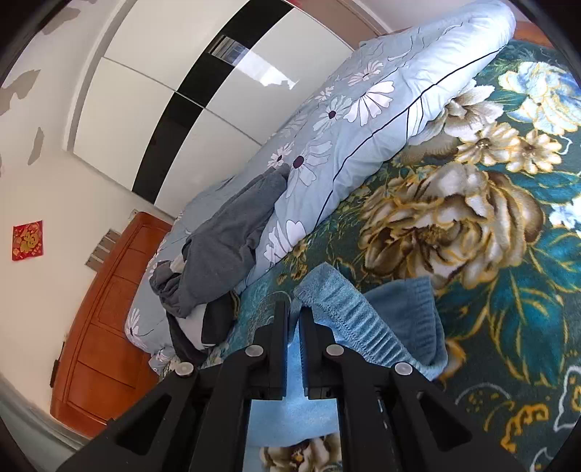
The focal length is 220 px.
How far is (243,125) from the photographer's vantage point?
139.8cm

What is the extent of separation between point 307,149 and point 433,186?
0.996 feet

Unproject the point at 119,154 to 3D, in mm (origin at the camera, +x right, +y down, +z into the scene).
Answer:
(-1507, -843, 1400)

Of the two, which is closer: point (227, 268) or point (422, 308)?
point (422, 308)

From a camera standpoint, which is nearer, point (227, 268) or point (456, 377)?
point (456, 377)

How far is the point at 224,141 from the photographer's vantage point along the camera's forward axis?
1.47 meters

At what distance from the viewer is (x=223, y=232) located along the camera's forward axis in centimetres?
53.4

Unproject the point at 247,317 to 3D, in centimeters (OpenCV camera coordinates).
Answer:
(-9.1, 14.2, 45.3)

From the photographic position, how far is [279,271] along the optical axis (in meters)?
0.44

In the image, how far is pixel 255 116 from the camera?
1.36 meters

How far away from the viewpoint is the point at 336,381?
0.216 feet

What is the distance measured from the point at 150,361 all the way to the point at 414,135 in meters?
1.38

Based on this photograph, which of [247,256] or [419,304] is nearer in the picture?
[419,304]

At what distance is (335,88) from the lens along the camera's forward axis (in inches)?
26.57

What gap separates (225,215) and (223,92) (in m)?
1.25

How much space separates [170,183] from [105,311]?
1.18 m

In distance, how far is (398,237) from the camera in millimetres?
235

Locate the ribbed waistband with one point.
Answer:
[349, 320]
